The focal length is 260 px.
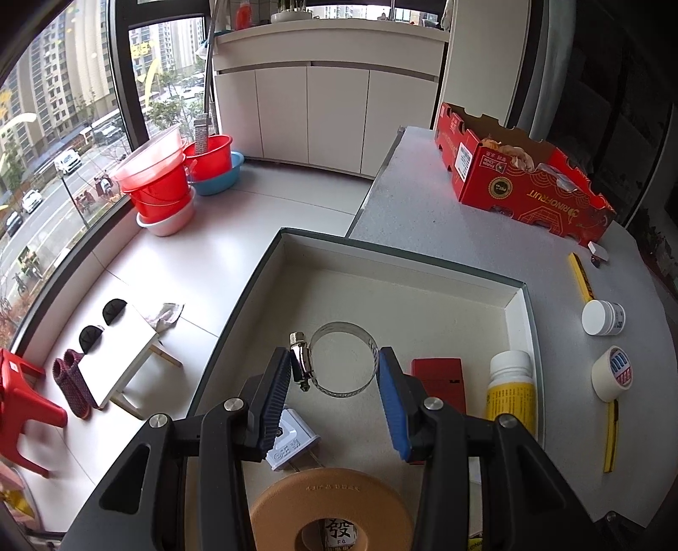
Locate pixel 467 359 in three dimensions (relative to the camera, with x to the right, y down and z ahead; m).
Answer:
(0.098, 0.051, 0.167)

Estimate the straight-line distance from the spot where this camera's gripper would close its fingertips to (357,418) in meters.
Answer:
0.05

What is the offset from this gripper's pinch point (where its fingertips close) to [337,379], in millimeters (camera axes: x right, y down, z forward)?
(3, 19, 18)

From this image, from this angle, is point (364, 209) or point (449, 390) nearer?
point (449, 390)

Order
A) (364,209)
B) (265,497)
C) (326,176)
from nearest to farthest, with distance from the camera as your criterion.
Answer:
1. (265,497)
2. (364,209)
3. (326,176)

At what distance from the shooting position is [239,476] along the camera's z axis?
0.168 ft

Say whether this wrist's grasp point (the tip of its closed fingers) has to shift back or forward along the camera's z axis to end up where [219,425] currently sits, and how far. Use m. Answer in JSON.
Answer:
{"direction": "back", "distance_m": 0.065}

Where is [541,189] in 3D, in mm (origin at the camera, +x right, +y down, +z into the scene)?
(270, -129, 237)

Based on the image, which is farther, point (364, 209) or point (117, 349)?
point (117, 349)

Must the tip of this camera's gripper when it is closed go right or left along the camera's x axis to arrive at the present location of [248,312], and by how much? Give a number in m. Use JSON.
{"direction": "left", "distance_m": 0.055}

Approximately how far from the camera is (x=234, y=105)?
3.541 feet

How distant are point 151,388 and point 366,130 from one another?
1303 millimetres

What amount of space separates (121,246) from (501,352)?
57.37 inches

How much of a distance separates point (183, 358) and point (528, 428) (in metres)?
0.84

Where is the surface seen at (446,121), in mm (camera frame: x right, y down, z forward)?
(191, -282, 339)

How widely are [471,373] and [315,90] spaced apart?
1.23 meters

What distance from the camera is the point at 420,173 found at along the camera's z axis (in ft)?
1.09

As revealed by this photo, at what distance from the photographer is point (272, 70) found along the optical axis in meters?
0.87

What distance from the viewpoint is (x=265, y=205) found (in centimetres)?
114.8

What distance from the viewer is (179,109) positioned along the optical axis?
0.98 m

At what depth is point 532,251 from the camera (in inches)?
9.87

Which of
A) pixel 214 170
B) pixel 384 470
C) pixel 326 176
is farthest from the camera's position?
pixel 326 176

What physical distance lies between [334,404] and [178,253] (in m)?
1.07

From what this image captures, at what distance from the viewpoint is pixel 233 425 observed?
0.07 metres

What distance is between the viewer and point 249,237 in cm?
101.9

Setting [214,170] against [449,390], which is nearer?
[449,390]

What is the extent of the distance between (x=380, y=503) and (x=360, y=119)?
122.7 cm
